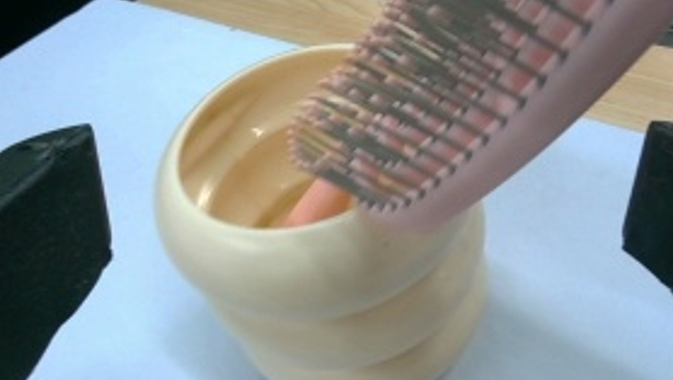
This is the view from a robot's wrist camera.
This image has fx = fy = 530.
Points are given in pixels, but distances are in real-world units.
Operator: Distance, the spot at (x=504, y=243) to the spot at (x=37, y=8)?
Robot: approximately 104.5cm
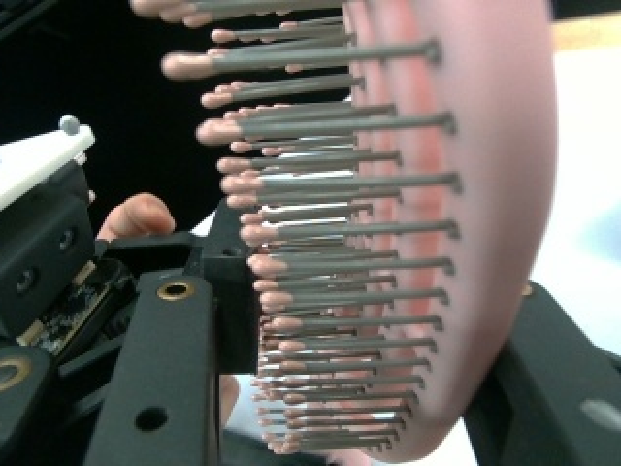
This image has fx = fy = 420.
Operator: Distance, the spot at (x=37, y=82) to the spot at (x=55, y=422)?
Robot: approximately 112.6cm
